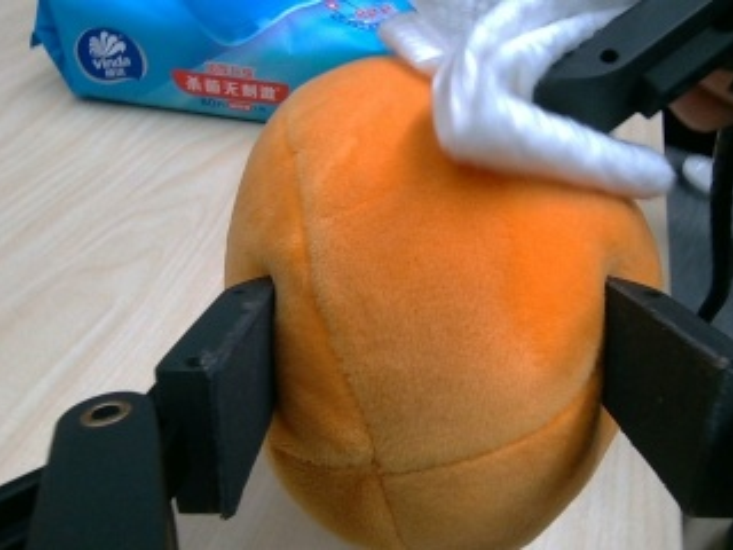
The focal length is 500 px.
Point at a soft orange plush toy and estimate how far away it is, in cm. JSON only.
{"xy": [438, 262], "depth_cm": 7.6}
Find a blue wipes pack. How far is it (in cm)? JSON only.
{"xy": [202, 56], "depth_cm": 25.6}
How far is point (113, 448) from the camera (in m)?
0.058
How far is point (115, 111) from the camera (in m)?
0.280
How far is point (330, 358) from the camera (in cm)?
7.8
